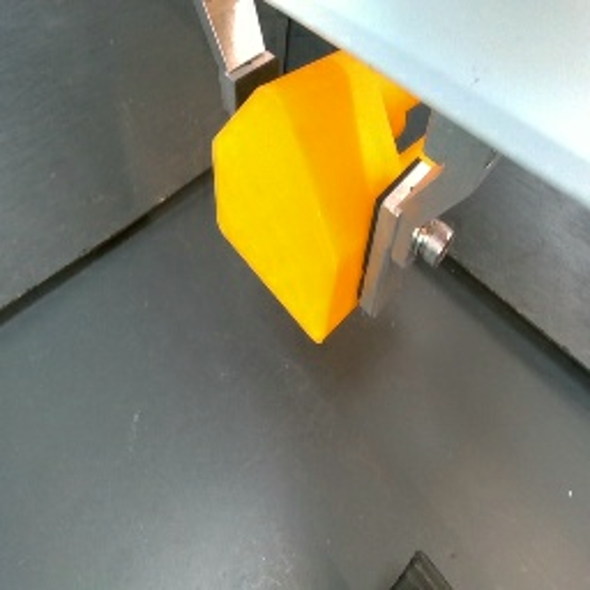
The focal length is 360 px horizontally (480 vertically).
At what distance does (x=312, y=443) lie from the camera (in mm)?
170

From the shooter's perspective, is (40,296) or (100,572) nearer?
(100,572)

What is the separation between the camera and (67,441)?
0.563ft

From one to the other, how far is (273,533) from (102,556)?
0.234ft

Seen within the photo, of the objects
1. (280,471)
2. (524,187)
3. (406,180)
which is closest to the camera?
(406,180)

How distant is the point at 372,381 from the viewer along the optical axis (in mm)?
185

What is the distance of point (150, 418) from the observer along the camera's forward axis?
17.7cm

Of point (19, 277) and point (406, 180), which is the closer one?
point (406, 180)

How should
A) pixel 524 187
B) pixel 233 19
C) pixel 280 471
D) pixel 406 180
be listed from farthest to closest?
pixel 524 187 > pixel 280 471 > pixel 233 19 > pixel 406 180

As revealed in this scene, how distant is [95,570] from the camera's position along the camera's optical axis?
14.7 cm

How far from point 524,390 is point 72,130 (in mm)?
271

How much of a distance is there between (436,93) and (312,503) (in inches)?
5.26

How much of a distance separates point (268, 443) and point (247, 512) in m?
0.025

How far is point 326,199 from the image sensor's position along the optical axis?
11.5 cm

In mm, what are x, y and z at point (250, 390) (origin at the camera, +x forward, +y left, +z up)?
(183, 19, -35)

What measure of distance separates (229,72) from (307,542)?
15.0cm

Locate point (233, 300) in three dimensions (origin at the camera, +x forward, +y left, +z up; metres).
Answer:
(0.209, 0.031, -0.001)

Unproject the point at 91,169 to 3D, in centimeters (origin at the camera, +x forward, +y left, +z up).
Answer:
(21.6, 11.9, 5.8)

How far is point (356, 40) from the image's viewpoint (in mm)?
75

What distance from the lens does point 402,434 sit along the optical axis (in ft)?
0.564

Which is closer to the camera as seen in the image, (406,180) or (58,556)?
(406,180)

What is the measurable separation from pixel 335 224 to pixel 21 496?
0.165 m

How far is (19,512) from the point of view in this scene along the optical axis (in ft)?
0.515
